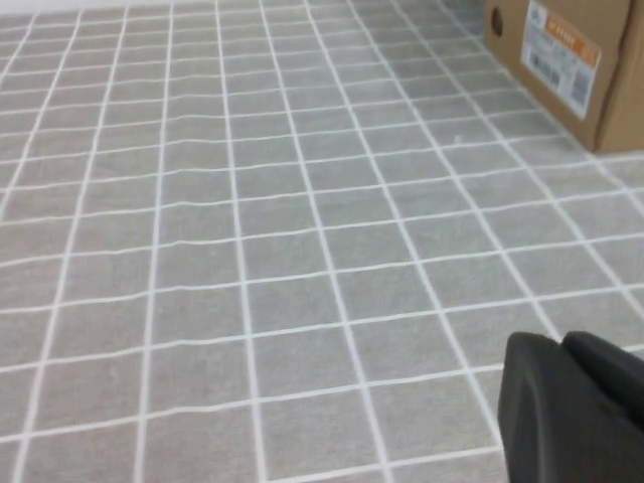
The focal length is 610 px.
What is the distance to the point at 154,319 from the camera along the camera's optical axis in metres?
0.31

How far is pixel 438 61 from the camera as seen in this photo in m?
0.55

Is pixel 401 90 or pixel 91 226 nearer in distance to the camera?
pixel 91 226

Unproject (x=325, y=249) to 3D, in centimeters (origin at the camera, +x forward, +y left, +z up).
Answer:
(35.0, -0.4, 0.0)

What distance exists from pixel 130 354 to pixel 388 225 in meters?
0.16

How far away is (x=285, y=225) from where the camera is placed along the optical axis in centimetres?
36.8

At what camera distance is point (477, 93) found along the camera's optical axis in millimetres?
498

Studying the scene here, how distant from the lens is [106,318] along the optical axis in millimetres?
312

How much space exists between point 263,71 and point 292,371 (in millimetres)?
342

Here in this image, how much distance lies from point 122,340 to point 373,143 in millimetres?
231

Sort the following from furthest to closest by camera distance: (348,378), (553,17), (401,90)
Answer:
1. (401,90)
2. (553,17)
3. (348,378)

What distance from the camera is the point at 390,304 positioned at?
313 mm

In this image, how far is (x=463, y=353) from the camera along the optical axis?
0.29 meters

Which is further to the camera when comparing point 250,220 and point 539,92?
point 539,92

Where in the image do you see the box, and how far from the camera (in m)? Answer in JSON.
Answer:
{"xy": [565, 59], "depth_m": 0.437}

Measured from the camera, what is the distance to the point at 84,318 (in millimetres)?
313

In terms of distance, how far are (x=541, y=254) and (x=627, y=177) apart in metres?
0.11

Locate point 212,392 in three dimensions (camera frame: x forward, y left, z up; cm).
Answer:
(27.4, 4.7, -6.4)
